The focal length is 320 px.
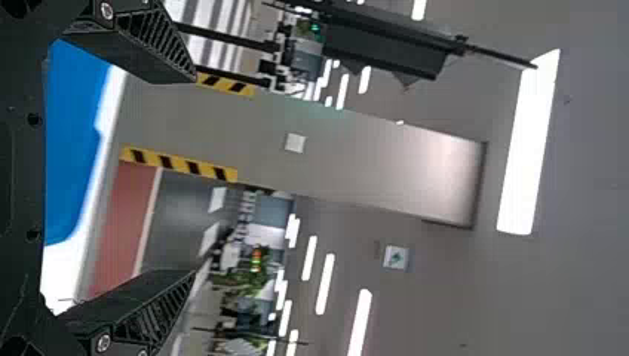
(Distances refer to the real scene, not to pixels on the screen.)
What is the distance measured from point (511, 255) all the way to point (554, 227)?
13.90 inches

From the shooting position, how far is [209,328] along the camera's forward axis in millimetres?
6462

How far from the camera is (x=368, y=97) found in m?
5.708

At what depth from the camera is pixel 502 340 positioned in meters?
2.031

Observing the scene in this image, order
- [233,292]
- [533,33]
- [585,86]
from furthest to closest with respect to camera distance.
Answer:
[233,292] → [533,33] → [585,86]

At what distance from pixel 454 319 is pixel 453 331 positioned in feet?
0.304

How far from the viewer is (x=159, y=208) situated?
10.069 feet

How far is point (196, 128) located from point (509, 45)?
2488mm

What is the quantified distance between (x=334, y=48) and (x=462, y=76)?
1.891 meters

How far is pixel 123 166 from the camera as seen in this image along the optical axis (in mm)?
2693

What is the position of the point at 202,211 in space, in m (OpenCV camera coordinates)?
(-1.633, 0.508, 4.651)

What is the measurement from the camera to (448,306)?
258.5 centimetres

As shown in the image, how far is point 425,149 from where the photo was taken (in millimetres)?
2477

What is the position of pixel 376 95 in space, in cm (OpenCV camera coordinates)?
(101.7, -135.1, 536.7)

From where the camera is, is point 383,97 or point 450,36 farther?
point 383,97

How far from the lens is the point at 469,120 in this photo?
284.2 centimetres

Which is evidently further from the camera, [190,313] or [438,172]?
[190,313]

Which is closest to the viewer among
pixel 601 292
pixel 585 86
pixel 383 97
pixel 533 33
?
pixel 601 292

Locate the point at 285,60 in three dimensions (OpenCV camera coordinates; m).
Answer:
(-0.672, -2.647, 7.286)

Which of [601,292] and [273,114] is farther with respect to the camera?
[273,114]

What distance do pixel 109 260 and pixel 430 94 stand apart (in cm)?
357.9

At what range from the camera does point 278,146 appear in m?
2.296

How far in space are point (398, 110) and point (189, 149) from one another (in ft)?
10.099
